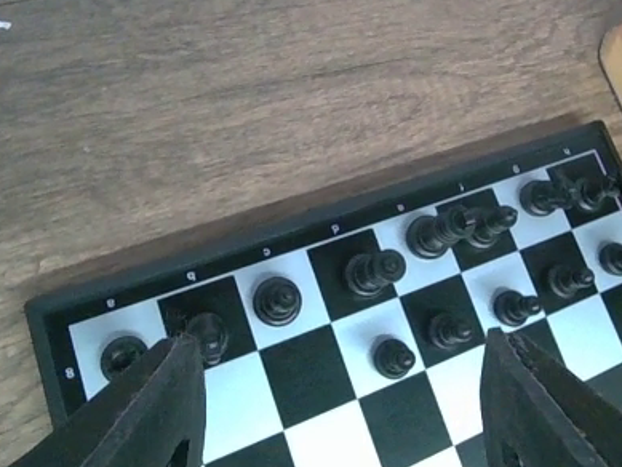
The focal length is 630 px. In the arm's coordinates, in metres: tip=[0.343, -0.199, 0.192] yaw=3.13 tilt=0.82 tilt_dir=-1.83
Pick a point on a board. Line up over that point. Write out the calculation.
Board: at (318, 439)
Where the gripper would land: (241, 376)
Offset right in the picture ≈ 0.031 m
Offset up in the picture ≈ -0.023 m
Picture right, in the arm's axes = (cos(yaw), sin(yaw)) = (cos(3.13), sin(3.13)) = (-1.000, 0.012)
Picture up, in the arm's axes = (-sin(yaw), cos(yaw)) = (-0.012, -1.000)
Move = offset right · picture right + offset up · picture up = 0.031 · (-1.000, 0.012) + (-0.023) · (-0.012, -1.000) = (-0.031, 0.023) m
Goal = tip + move = (0.343, -0.199) + (-0.031, 0.023) = (0.312, -0.176) m
Distance to move = √((-0.031)² + 0.023²) = 0.039 m
Lined up already (within 0.02 m)? 0.039 ≥ 0.02, so no
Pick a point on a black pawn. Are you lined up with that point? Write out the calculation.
Black pawn: at (279, 298)
Where the gripper would land: (241, 376)
Offset right in the picture ≈ 0.013 m
Offset up in the picture ≈ 0.029 m
Picture right, in the arm's axes = (cos(yaw), sin(yaw)) = (cos(3.13), sin(3.13)) = (-1.000, 0.012)
Picture up, in the arm's axes = (-sin(yaw), cos(yaw)) = (-0.012, -1.000)
Move = offset right · picture right + offset up · picture up = 0.013 · (-1.000, 0.012) + 0.029 · (-0.012, -1.000) = (-0.013, -0.029) m
Goal = tip + move = (0.343, -0.199) + (-0.013, -0.029) = (0.330, -0.228) m
Distance to move = √((-0.013)² + (-0.029)²) = 0.032 m
Lined up (within 0.02 m)? 0.032 ≥ 0.02, so no
